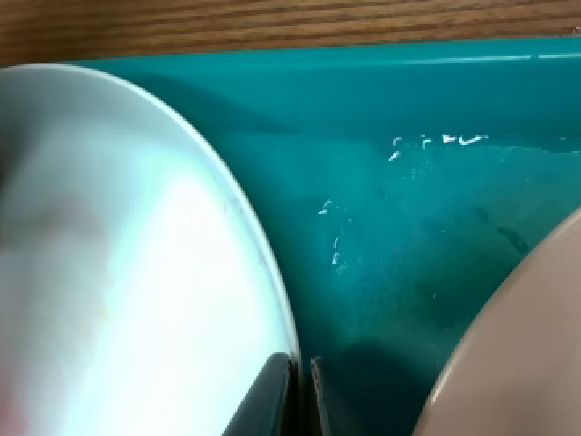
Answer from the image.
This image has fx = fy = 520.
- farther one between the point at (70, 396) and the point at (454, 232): The point at (70, 396)
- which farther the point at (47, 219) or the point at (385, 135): The point at (47, 219)
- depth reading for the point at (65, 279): 14.2 centimeters
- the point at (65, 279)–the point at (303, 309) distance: 6.7 centimeters
